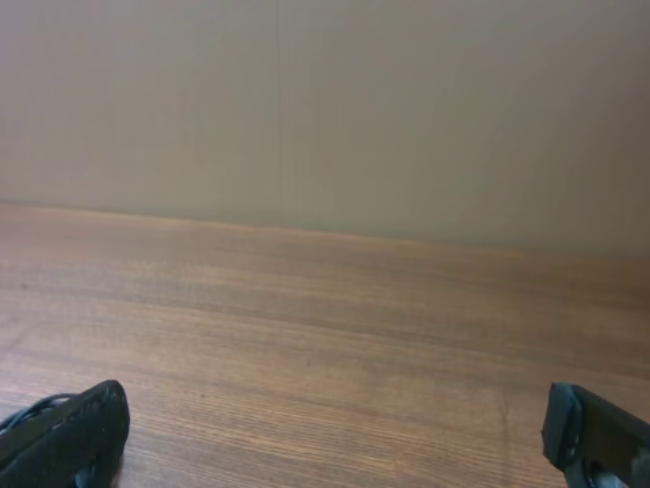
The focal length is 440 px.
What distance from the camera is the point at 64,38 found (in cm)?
63.7

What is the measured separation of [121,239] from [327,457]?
1.538 ft

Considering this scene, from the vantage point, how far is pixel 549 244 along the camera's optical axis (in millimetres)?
588

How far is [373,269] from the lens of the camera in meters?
0.544

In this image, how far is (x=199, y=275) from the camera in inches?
21.13

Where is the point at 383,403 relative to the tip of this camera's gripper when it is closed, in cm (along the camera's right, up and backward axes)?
(4.3, -9.1, -24.9)

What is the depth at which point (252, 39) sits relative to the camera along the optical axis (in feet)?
1.893

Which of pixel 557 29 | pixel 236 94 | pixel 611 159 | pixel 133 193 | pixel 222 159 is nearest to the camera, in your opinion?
pixel 557 29

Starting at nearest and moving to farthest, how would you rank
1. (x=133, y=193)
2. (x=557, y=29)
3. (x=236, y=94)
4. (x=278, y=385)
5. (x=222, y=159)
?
(x=278, y=385) → (x=557, y=29) → (x=236, y=94) → (x=222, y=159) → (x=133, y=193)

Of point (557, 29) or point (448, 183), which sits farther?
point (448, 183)

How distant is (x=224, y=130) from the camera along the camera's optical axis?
63.7 cm

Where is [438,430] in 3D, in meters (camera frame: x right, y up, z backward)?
(0.083, -0.137, -0.319)

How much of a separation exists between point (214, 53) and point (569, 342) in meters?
0.551

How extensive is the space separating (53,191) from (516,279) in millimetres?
736

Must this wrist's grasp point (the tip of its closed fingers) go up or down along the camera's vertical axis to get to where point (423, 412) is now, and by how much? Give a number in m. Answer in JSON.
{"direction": "down", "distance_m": 0.095}

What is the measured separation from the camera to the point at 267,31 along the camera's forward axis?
56.8cm

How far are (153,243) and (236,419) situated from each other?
14.14 inches

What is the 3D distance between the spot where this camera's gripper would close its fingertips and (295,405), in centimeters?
26.7

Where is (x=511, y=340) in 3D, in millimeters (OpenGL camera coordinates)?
(178, -92, -410)

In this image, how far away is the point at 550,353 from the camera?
0.393 m

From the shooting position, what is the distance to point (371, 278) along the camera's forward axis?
523 mm

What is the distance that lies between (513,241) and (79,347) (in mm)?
533

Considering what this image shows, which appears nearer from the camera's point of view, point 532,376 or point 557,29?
point 532,376

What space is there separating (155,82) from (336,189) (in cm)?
30.0

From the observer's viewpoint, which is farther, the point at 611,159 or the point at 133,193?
the point at 133,193

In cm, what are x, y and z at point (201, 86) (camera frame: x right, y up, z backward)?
(-17.2, 22.0, -61.8)

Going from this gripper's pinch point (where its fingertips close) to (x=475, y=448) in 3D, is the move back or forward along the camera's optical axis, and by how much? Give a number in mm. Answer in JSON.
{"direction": "forward", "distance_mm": 208}
